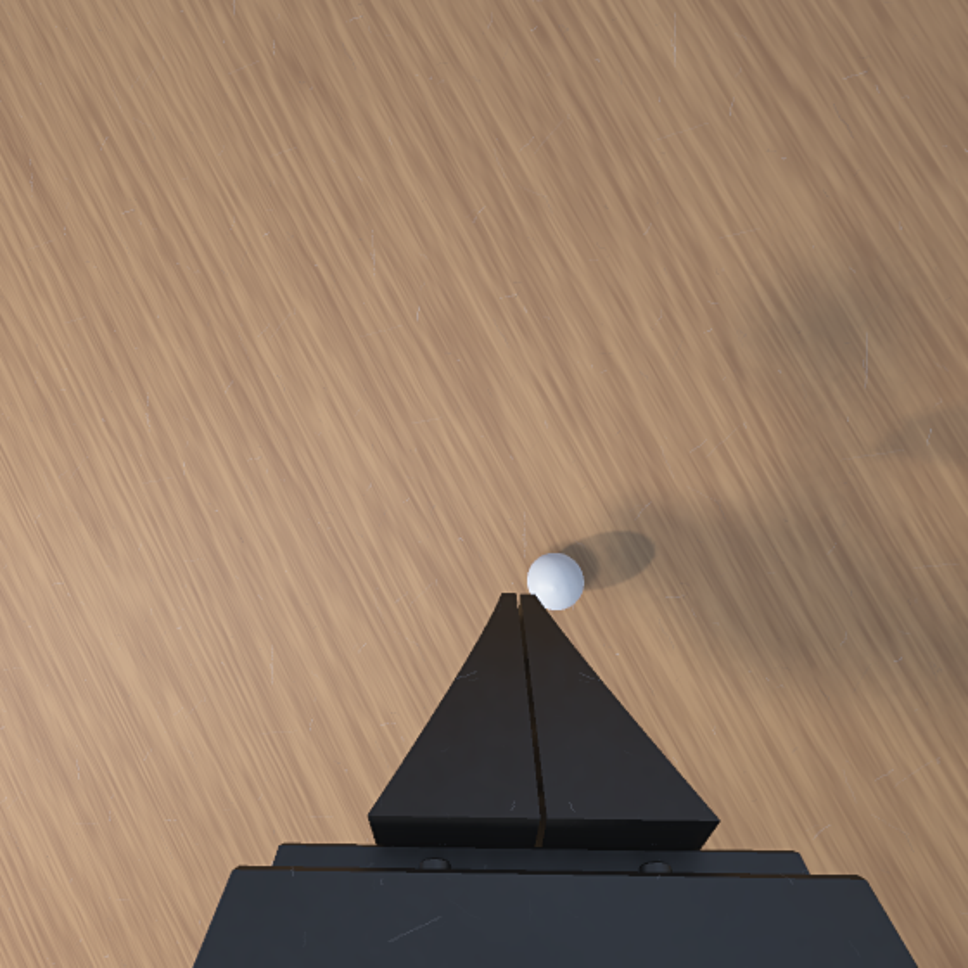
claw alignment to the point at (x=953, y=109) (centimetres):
right by 18, up by 14
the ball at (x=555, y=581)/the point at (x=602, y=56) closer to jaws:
ball at (x=555, y=581)
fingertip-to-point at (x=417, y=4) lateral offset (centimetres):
left by 5
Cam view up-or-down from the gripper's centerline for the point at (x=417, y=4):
up
